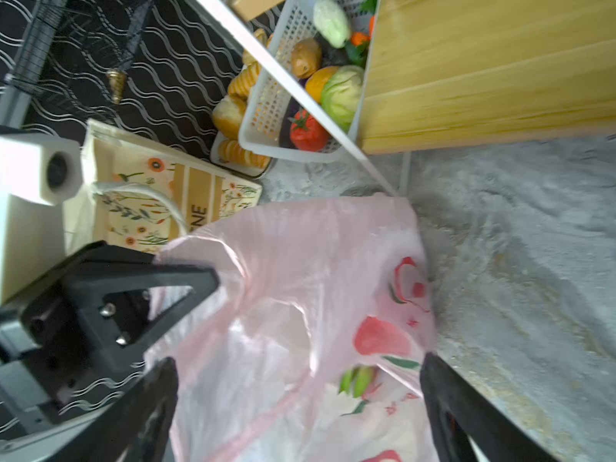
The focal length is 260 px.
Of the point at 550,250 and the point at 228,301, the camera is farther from the point at 550,250.
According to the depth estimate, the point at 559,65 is 19.3 cm from the camera.
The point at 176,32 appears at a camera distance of 60.2 cm.
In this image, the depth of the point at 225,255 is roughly 17.6 cm.
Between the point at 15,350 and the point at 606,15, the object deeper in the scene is the point at 606,15.
